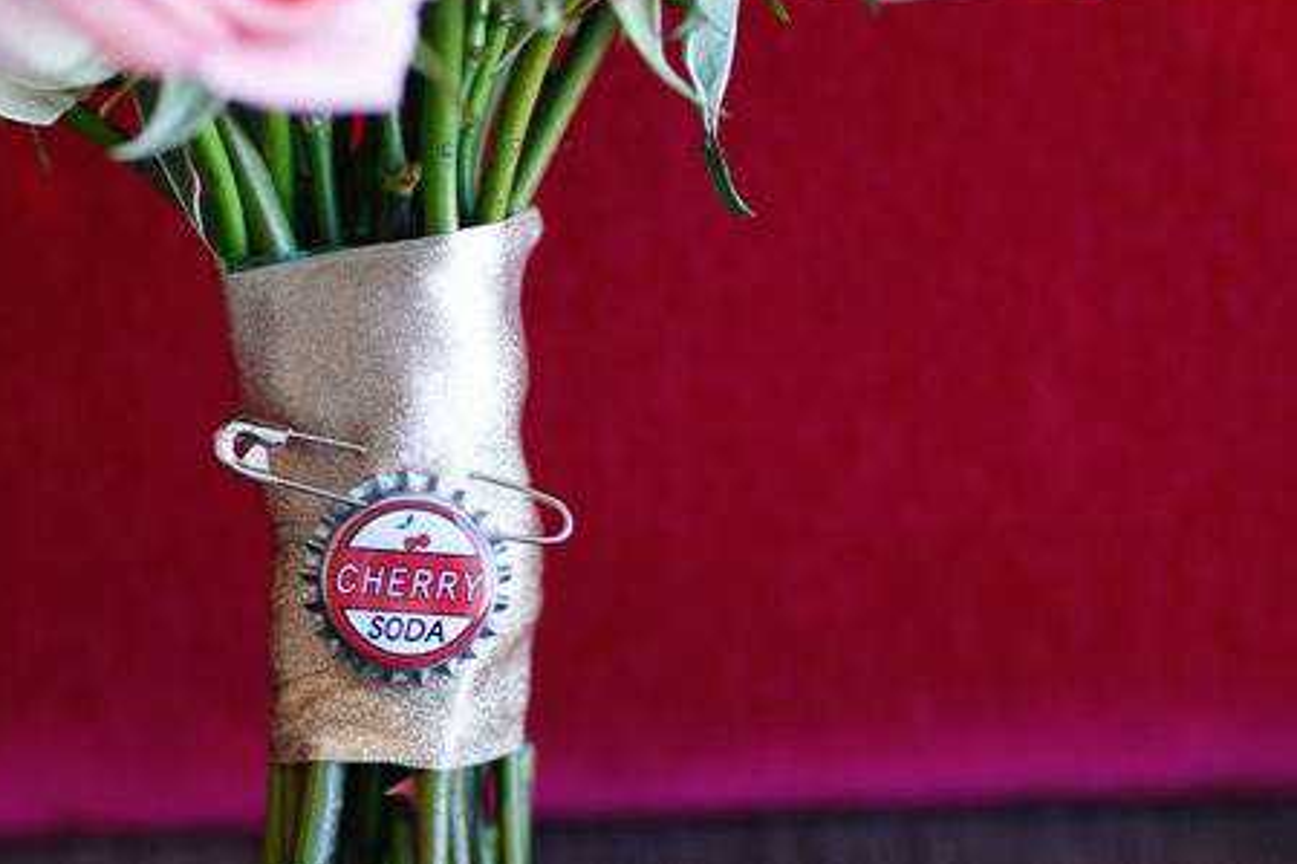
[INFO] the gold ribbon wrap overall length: 81 millimetres
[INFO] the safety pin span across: 9 millimetres
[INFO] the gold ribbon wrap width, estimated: 41 millimetres
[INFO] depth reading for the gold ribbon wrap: 407 millimetres
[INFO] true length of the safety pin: 58 millimetres
